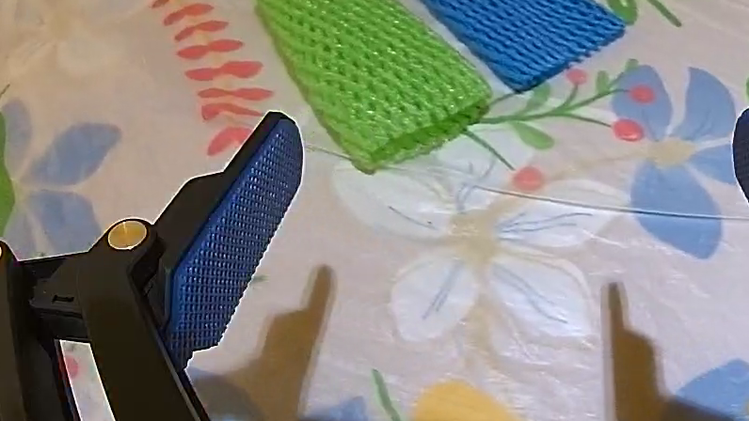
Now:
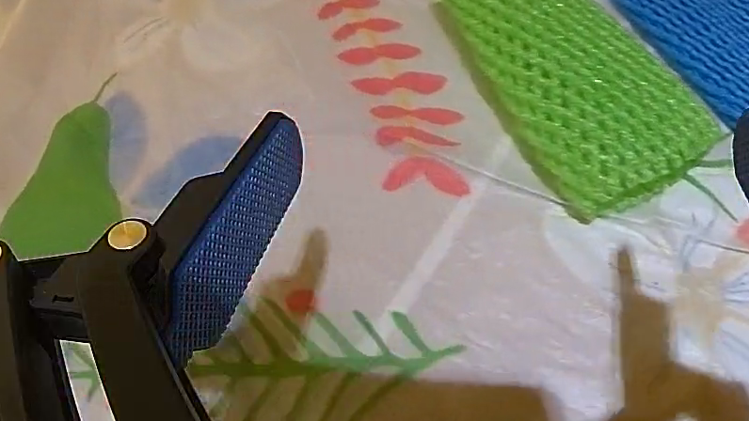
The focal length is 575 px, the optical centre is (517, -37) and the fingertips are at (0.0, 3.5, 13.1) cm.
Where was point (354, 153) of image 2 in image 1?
[183, 127]
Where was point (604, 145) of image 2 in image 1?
[373, 103]
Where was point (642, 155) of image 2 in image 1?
[405, 110]
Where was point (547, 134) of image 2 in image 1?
[328, 98]
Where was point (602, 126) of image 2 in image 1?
[371, 88]
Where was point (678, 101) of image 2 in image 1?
[446, 65]
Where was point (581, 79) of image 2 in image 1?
[355, 50]
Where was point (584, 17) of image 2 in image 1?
[364, 0]
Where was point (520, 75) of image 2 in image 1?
[308, 52]
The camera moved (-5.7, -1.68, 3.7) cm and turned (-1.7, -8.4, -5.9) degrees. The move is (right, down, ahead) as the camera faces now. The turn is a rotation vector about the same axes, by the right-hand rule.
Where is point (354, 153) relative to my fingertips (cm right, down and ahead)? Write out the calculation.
Match in image 1: (183, 127)
Lens distortion: too large to triangulate
Depth ≈ 18.7 cm
Right of the camera ≈ -5.7 cm
Down from the camera ≈ 6.6 cm
Offset = (right, down, depth) − fingertips = (-5.7, 6.6, 18.7) − (0.0, 3.5, 13.1) = (-5.7, 3.1, 5.6) cm
If I closed now, would that point be between the fingertips? no
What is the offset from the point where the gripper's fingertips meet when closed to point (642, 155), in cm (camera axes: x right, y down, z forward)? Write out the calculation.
Match in image 1: (405, 110)
Lens distortion: too large to triangulate
Depth ≈ 17.9 cm
Right of the camera ≈ 4.1 cm
Down from the camera ≈ 6.4 cm
Offset = (right, down, depth) − fingertips = (4.1, 6.4, 17.9) − (0.0, 3.5, 13.1) = (4.1, 2.9, 4.8) cm
If I closed now, would that point be between the fingertips? no
